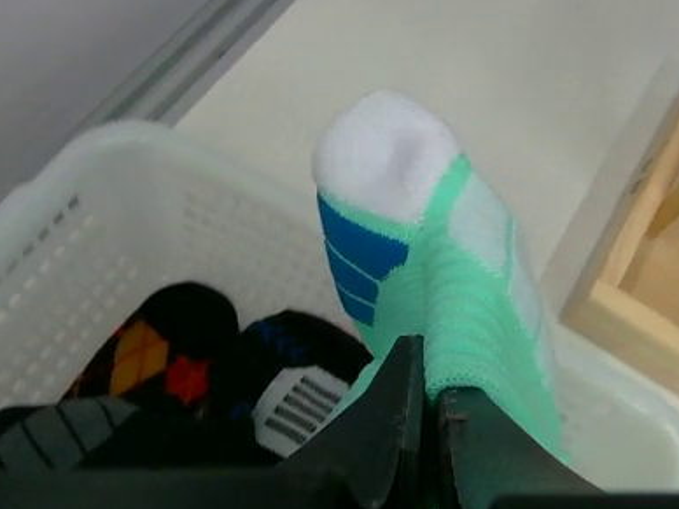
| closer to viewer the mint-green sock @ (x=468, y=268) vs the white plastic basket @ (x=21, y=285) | The mint-green sock |
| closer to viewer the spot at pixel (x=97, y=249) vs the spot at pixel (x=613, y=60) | The spot at pixel (x=97, y=249) |
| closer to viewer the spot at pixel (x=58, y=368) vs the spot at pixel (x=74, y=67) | The spot at pixel (x=58, y=368) |
